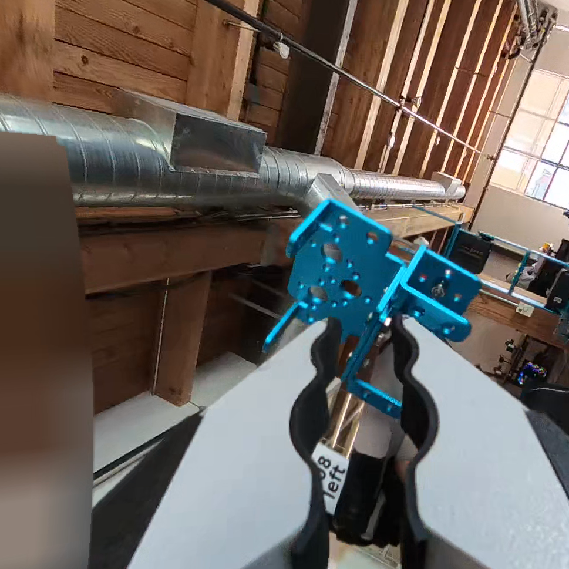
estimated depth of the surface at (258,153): 277 centimeters
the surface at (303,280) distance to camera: 17 centimeters
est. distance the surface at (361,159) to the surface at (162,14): 251 centimeters
